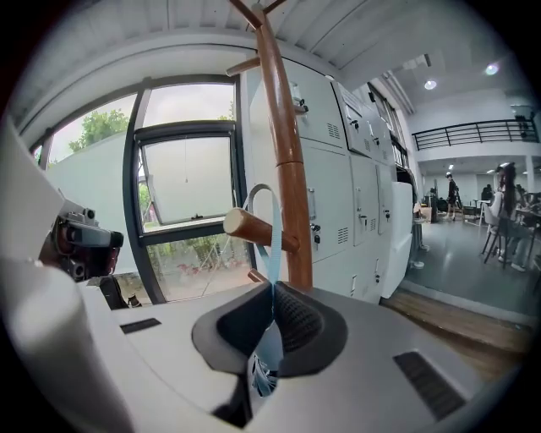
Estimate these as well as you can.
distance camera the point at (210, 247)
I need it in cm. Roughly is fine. 108 cm
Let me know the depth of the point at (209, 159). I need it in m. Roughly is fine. 1.05 m
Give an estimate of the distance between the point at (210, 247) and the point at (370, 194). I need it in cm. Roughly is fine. 127 cm
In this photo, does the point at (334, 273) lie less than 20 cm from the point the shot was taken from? no
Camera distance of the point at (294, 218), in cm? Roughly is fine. 13 cm
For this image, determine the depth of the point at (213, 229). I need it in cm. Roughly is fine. 101 cm
